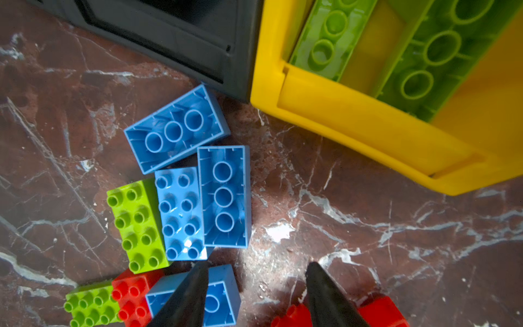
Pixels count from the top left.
Q: tcp to the blue lego seen at (188,124) along the approach axis, how far
A rough figure will do.
A: Approx. 2 in.
Q: Moving forward 0.43 in along where it's aimed, does the hand stay short of the red lego seen at (131,286)? Yes or no?
A: Yes
Q: Left or right of the claw is the blue brick seen at (175,182)?
A: Confirmed: left.
Q: Estimate how far the red lego seen at (131,286) sits to the left or right of the gripper tips. A rough figure will do.
A: Close to 4 in left.
